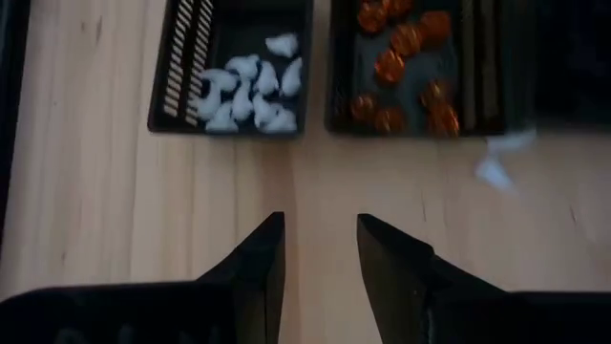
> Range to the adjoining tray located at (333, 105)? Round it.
20 centimeters
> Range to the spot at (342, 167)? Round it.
24 centimeters
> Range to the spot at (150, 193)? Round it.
27 centimeters
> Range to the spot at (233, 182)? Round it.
26 centimeters
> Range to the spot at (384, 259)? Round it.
8 centimeters
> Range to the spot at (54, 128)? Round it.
30 centimeters
